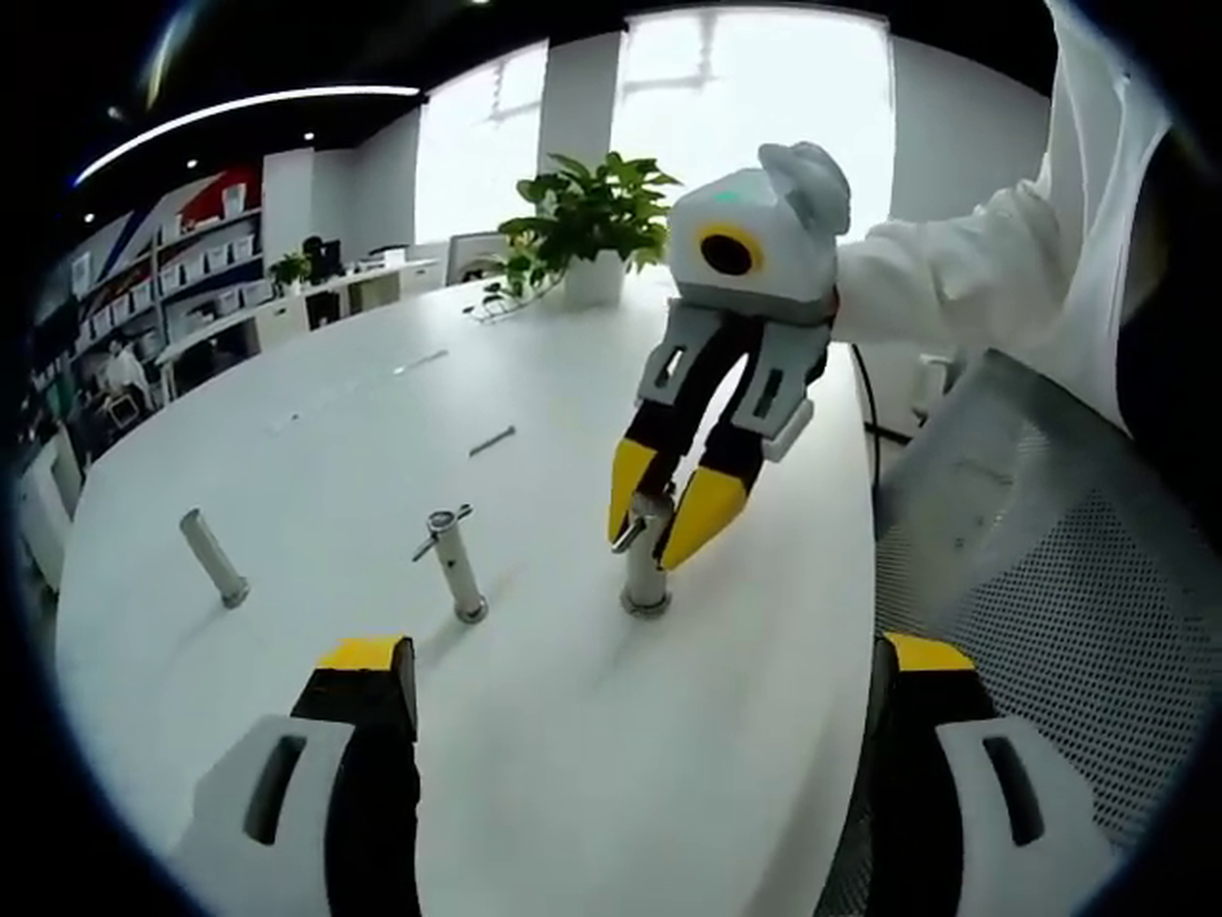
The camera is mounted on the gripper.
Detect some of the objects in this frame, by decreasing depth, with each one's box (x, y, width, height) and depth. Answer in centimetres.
potted green plant: [483, 151, 195, 155]; 72.0 cm
metal pin: [613, 491, 61, 128]; 19.4 cm
metal pin: [412, 504, 77, 121]; 15.7 cm

